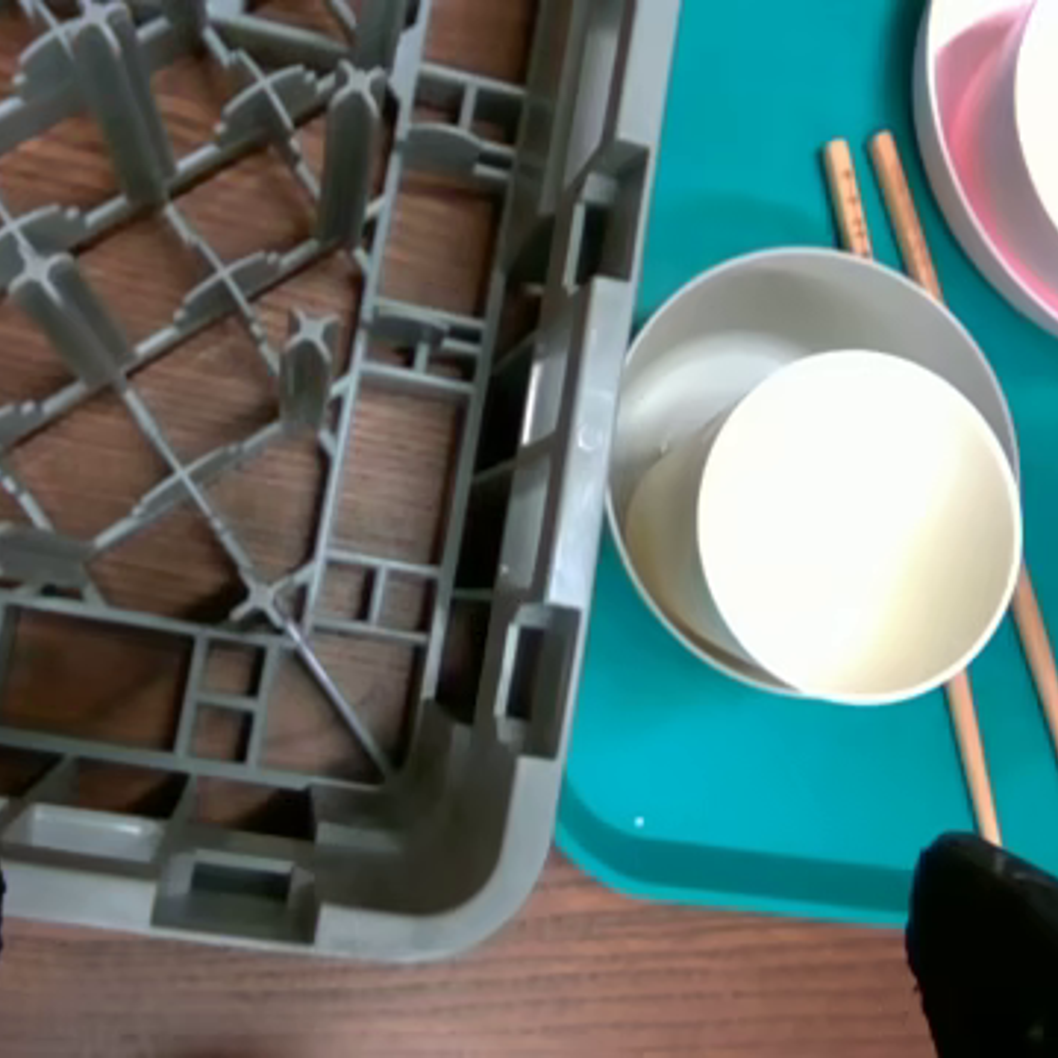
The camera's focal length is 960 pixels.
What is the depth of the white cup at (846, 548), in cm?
21.4
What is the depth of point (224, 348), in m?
0.273
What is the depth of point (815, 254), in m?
0.249
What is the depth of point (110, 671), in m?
0.260
